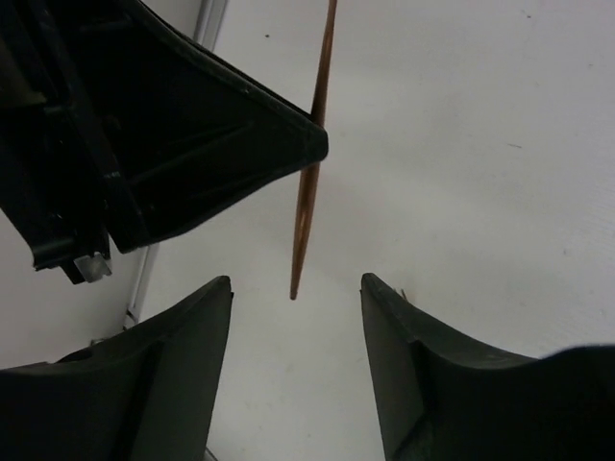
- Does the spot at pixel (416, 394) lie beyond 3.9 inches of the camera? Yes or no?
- no
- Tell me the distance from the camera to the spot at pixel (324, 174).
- about 14.7 inches
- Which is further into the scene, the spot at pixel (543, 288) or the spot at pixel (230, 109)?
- the spot at pixel (543, 288)
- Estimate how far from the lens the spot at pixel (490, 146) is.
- about 11.0 inches
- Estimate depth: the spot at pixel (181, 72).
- about 4.3 inches
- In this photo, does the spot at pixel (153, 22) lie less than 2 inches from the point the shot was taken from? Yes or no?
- no
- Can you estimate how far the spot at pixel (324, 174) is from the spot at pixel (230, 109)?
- about 10.1 inches
